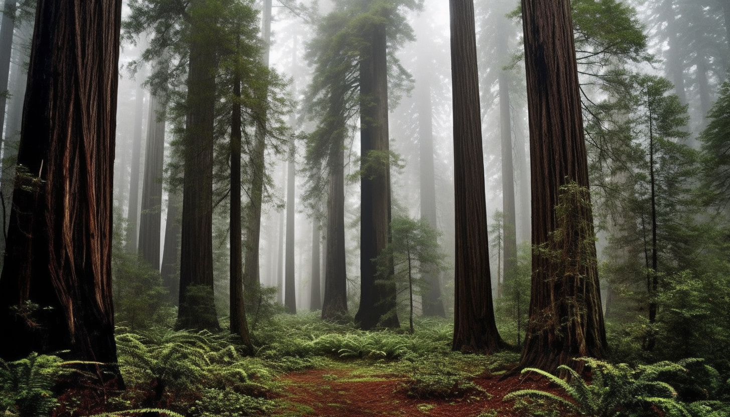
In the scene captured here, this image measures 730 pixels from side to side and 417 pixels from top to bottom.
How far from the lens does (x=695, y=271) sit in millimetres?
6469

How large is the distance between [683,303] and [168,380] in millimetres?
5464

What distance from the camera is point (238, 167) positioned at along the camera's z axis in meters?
7.06

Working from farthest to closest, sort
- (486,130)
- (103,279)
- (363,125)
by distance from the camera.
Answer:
(486,130) > (363,125) > (103,279)

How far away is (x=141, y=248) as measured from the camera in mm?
13195

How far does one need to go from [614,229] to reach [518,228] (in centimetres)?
1967

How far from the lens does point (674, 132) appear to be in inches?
271

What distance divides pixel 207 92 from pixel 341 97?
6720 millimetres

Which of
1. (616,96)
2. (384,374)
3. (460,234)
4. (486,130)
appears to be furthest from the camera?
(486,130)

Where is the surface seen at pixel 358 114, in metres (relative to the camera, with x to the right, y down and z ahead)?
(-0.23, -3.45, 13.29)

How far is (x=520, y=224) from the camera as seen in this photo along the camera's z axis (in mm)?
29719

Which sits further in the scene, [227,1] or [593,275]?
[227,1]

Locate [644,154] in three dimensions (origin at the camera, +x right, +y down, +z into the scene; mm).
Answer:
(5519, -1074, 7160)

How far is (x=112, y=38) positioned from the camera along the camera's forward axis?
4039 mm

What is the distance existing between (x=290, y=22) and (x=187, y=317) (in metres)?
23.6

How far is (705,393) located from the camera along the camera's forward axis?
3.16 m

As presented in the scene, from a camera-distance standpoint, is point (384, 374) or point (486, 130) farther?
point (486, 130)

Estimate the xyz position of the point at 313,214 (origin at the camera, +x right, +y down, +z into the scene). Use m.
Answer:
(-2.05, 0.23, 14.33)

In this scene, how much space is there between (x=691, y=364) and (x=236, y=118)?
7.47 meters

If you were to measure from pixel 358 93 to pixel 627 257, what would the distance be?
9.65 meters

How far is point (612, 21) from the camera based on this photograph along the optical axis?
670 cm

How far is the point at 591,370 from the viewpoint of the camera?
3865 millimetres

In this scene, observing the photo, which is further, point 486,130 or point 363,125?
point 486,130
